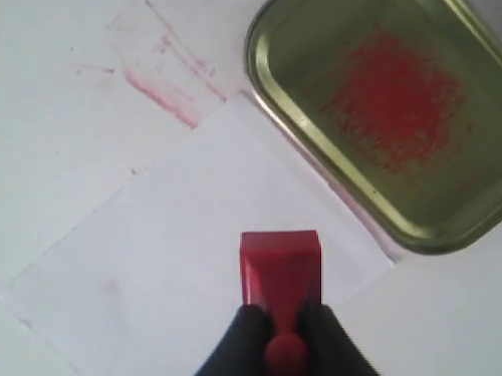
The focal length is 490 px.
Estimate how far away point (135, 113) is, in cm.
21.3
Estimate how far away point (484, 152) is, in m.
0.22
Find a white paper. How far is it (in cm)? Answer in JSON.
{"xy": [134, 297], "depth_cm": 23.1}
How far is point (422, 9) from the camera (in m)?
0.20
